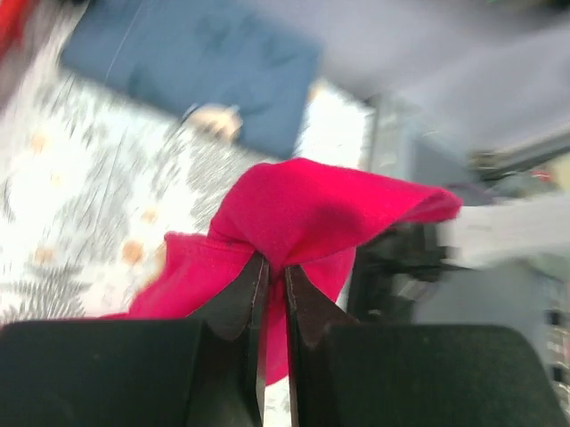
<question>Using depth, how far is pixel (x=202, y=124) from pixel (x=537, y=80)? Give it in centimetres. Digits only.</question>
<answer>51.1</answer>
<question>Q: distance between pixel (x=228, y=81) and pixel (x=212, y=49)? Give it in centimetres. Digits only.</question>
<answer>4.6</answer>
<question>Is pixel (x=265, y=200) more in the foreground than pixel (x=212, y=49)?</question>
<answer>Yep.</answer>
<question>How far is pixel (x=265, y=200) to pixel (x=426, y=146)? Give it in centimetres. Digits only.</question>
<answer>58.3</answer>
